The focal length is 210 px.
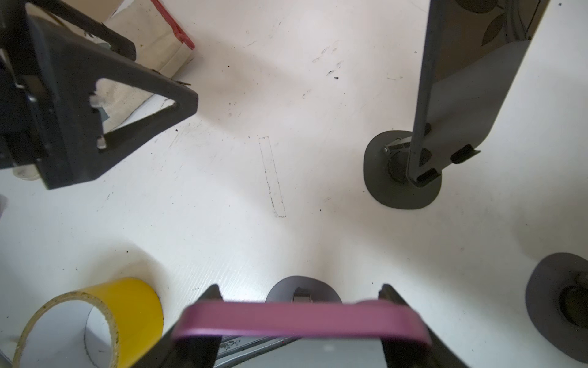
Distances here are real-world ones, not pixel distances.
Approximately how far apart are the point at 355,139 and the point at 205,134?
17.1cm

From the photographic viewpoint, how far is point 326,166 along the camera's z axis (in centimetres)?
22.5

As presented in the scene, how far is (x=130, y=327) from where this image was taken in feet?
0.564

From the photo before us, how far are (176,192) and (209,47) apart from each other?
175 mm

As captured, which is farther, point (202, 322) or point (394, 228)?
point (394, 228)

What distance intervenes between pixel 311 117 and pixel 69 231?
295 millimetres

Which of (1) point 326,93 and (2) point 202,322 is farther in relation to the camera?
(1) point 326,93

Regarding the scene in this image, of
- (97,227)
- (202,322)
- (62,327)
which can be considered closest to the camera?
(202,322)

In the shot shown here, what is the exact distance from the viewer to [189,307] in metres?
0.054

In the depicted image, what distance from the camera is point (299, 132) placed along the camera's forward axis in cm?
23.4

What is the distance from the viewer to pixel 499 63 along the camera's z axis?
4.53 inches

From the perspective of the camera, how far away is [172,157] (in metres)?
0.236

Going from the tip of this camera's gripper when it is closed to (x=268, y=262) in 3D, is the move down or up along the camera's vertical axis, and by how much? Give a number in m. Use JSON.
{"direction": "down", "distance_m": 0.027}

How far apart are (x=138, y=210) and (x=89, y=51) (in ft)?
0.612

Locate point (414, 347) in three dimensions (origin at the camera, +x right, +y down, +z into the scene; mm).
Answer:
(34, 45, 60)

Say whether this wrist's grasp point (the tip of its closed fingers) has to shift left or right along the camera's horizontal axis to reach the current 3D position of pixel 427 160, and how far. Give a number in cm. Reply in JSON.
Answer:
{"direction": "right", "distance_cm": 9.5}

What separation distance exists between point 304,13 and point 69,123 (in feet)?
0.892

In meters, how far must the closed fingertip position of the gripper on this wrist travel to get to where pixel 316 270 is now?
0.118

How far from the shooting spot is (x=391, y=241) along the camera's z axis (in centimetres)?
20.8

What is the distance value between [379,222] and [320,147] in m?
0.096

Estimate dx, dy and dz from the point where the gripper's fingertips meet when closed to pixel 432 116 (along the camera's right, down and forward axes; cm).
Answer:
(8.1, -8.7, 2.9)

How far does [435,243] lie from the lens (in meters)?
0.206

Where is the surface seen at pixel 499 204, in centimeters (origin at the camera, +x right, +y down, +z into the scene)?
(20.6, 2.2, 21.0)

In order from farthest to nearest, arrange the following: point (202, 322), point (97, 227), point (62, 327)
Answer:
point (97, 227) → point (62, 327) → point (202, 322)

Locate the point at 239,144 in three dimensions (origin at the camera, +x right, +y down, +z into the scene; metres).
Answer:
(-0.066, -0.039, 0.235)

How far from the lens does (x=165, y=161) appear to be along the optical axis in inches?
9.28
